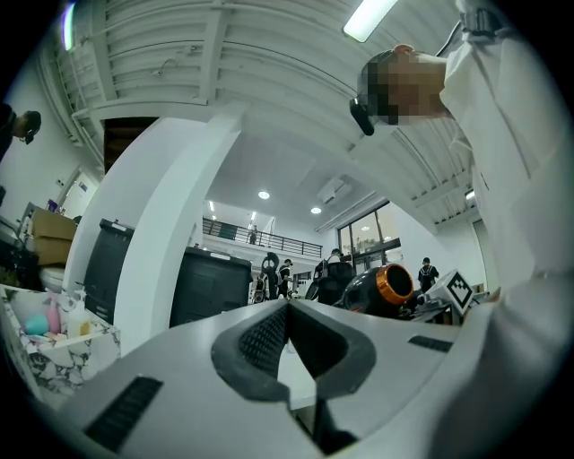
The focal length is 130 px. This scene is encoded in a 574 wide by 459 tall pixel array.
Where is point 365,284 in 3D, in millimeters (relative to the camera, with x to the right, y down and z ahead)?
(136, 93, 206)

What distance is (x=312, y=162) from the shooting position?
16.372 feet

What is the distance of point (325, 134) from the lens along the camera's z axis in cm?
149.1

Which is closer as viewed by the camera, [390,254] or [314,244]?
[390,254]

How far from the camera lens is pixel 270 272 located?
102.1 cm

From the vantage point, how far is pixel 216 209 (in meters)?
6.800

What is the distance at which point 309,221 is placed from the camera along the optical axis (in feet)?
26.249

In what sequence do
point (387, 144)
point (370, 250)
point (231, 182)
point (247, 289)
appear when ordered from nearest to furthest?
point (247, 289), point (387, 144), point (370, 250), point (231, 182)

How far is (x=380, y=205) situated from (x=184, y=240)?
21.879ft

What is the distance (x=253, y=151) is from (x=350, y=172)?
4.219m

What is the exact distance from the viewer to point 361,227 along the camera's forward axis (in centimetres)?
602.8

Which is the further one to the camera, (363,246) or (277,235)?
(277,235)

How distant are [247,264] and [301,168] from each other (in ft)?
17.094

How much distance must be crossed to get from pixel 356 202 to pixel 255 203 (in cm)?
515.9

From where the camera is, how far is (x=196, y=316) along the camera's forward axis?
691 mm

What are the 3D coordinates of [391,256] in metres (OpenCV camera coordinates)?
(3.982, 0.993, 4.347)

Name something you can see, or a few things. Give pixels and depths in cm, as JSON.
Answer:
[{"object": "hair dryer", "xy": [381, 288], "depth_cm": 17.6}]

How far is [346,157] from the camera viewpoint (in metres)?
1.603
